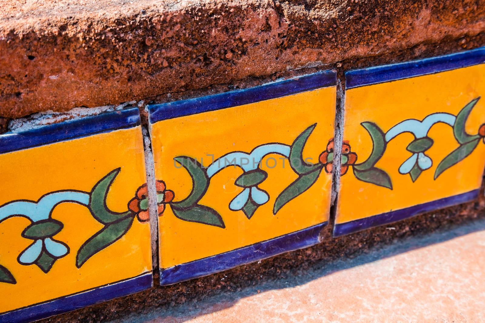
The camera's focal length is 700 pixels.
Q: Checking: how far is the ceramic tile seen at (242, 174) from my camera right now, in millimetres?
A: The ceramic tile seen at (242, 174) sits about 397 mm away.
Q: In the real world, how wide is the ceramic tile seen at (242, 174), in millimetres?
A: 120 mm
